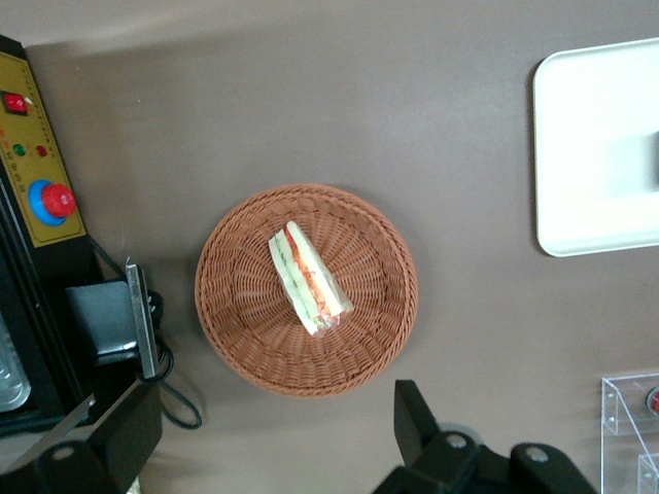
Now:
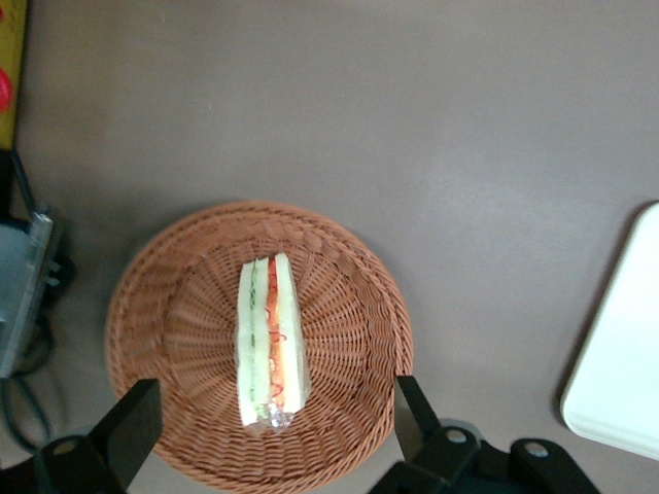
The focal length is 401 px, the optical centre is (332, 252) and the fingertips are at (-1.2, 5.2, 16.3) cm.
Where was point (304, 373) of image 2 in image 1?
[338, 291]
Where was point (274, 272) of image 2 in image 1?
[290, 235]
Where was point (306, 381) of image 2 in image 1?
[343, 297]
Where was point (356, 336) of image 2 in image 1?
[367, 256]
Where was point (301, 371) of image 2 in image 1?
[335, 289]
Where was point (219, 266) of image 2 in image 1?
[253, 249]
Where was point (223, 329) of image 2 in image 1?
[276, 291]
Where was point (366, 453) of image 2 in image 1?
[407, 330]
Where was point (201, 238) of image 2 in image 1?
[232, 235]
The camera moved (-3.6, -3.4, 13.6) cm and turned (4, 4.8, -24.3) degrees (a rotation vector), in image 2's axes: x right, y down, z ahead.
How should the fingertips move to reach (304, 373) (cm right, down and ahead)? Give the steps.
Match in image 1: (338, 291)
Lens distortion: small
Without the rotation = (338, 291) rotated by (-4, -4.8, 24.3) degrees = (283, 311)
Disparity in y = 311 - 373 = -62 px
Pixels from centre = 311 - 252 = 59 px
Depth = (focal length * move down - pixels from centre * move ahead) / disparity = (401 * (-3.4) - 59 * 13.6) / (-62) = (-1363.4 - 802.4) / (-62) = -2165.8 / (-62) = 34.9 cm
Right of the camera = (x - centre x) * depth / focal length = (304 - 332) * 34.9 / 401 = -2.4 cm
Down from the camera = (y - centre y) * depth / focal length = (373 - 252) * 34.9 / 401 = 10.5 cm
From the fingertips = (right, down, depth) - fingertips = (-2.4, 10.5, 34.9) - (-1.2, 5.2, 16.3) = (-1.2, 5.3, 18.6) cm
If I closed now, would that point be between the fingertips? no
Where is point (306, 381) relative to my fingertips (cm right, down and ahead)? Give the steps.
Match in image 1: (343, 297)
Lens distortion: small
Without the rotation = (343, 297) rotated by (-4, -4.8, 24.3) degrees = (285, 318)
Disparity in y = 318 - 381 = -63 px
Pixels from centre = 318 - 252 = 66 px
Depth = (focal length * move down - pixels from centre * move ahead) / disparity = (401 * (-3.4) - 66 * 13.6) / (-63) = (-1363.4 - 897.6) / (-63) = -2261 / (-63) = 35.9 cm
Right of the camera = (x - centre x) * depth / focal length = (306 - 332) * 35.9 / 401 = -2.3 cm
Down from the camera = (y - centre y) * depth / focal length = (381 - 252) * 35.9 / 401 = 11.5 cm
From the fingertips = (right, down, depth) - fingertips = (-2.3, 11.5, 35.9) - (-1.2, 5.2, 16.3) = (-1.1, 6.3, 19.6) cm
If I closed now, would that point be between the fingertips? no
